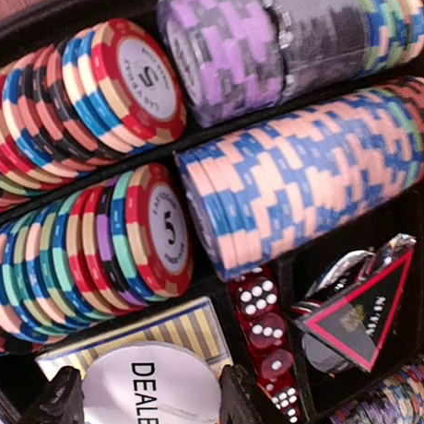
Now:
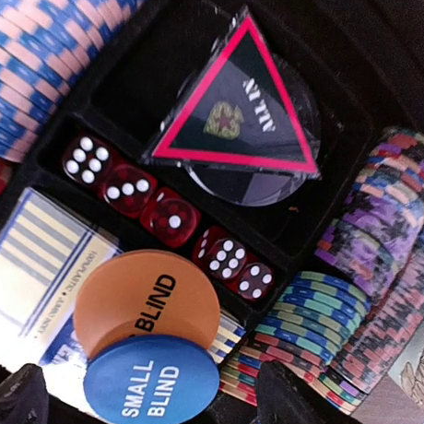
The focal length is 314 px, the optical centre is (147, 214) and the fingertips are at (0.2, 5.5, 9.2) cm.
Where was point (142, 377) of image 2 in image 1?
out of view
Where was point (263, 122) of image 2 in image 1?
[369, 327]
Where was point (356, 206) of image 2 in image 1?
[374, 400]
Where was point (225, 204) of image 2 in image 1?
[304, 360]
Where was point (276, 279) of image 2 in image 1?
[298, 422]
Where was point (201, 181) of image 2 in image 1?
[305, 342]
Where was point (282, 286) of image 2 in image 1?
out of view
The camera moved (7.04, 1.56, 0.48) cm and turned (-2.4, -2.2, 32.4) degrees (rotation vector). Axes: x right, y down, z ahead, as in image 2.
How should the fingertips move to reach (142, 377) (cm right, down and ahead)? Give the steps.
Match in image 1: out of view, so can't triangulate
Depth ~ 9.6 cm
Right of the camera ~ -0.2 cm
Down from the camera ~ 5.5 cm
Offset = (right, down, depth) - fingertips = (-0.2, 5.5, 9.6) - (0.2, 5.5, 9.2) = (-0.4, 0.0, 0.4) cm
Between the fingers? yes
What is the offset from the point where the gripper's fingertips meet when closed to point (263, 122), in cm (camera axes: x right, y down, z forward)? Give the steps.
Match in image 1: (369, 327)
Lens distortion: too large to triangulate
Depth ~ 9.7 cm
Right of the camera ~ 3.9 cm
Down from the camera ~ -3.1 cm
Offset = (right, down, depth) - fingertips = (3.9, -3.1, 9.7) - (0.2, 5.5, 9.2) = (3.7, -8.6, 0.5) cm
Between the fingers? no
